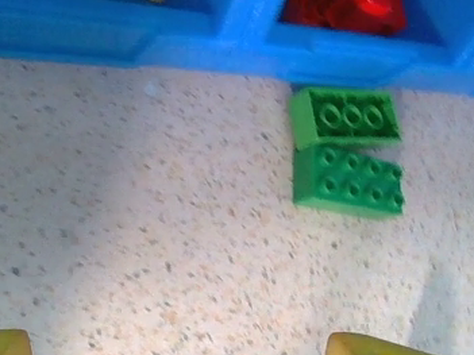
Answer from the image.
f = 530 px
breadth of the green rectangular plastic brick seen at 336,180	34 mm
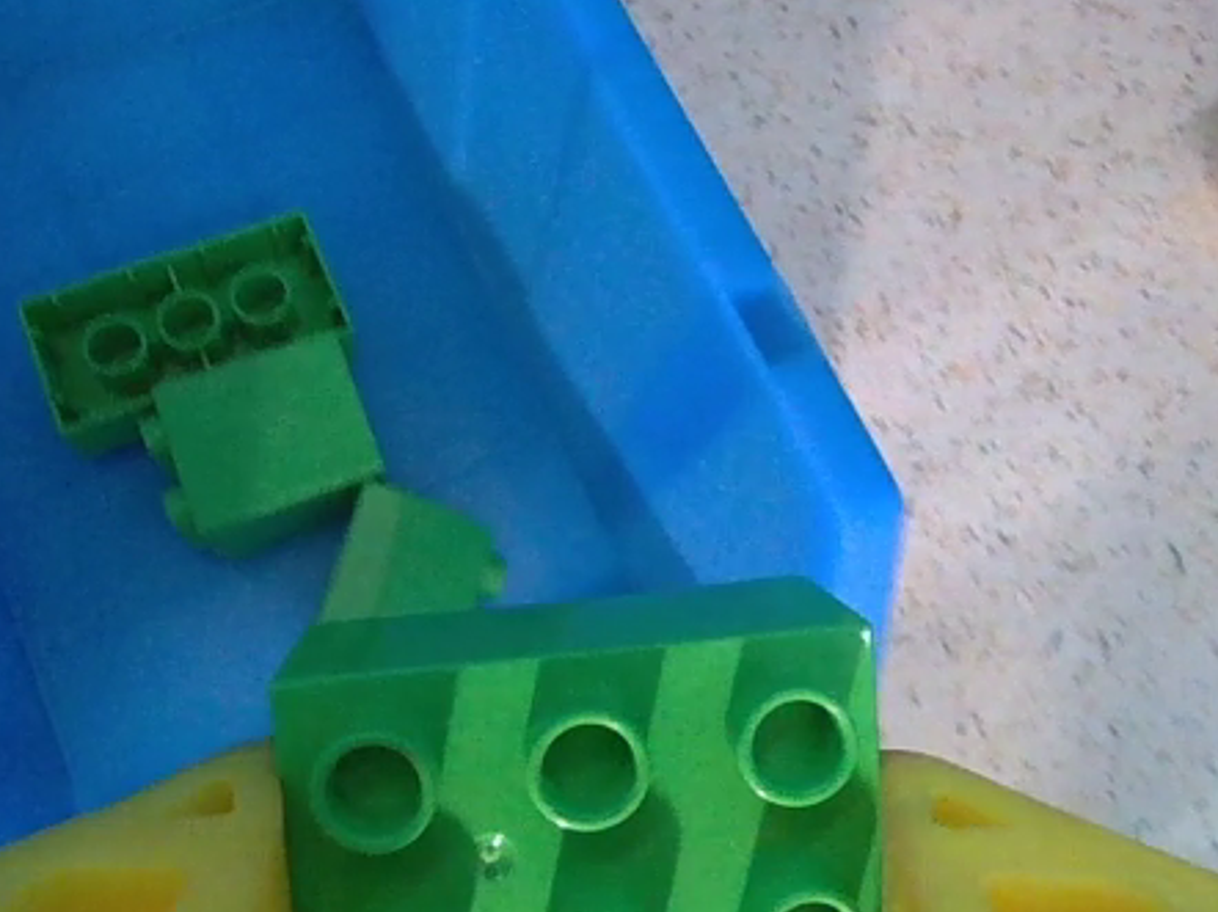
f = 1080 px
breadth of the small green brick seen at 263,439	38 mm
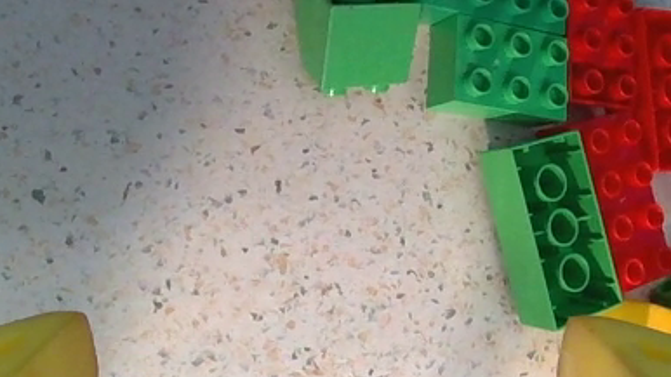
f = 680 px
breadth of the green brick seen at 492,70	33 mm
